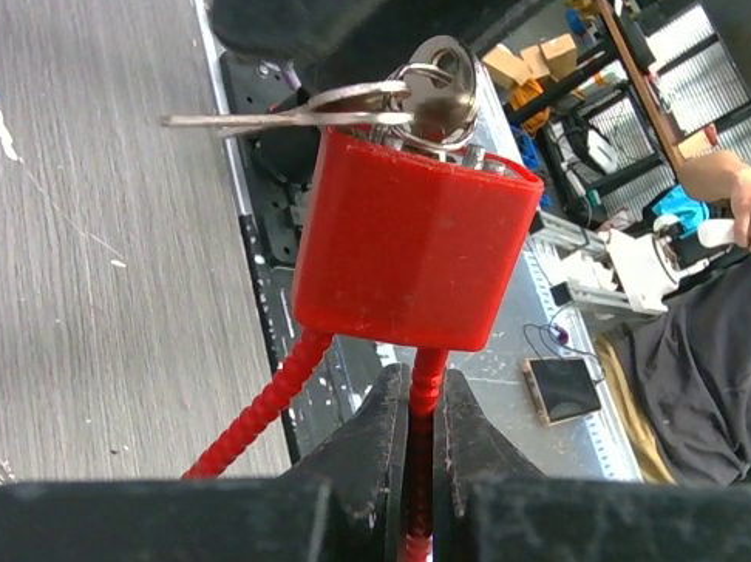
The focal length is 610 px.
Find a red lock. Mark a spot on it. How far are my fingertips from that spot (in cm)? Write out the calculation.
Where the fingertips would meet: at (416, 377), depth ≈ 14.9 cm
Red lock: at (413, 240), depth ≈ 8.9 cm
Forward = object depth - fingertip depth = 8.9 - 14.9 = -6.0 cm
Right of the fingertips ≈ 0.1 cm
Down from the fingertips ≈ -2.7 cm
Total distance = √(forward² + right² + down²) = √((-6.0)² + 0.1² + (-2.7)²) = 6.6 cm
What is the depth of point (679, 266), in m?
1.06
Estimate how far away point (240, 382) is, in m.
0.40
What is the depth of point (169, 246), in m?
0.40
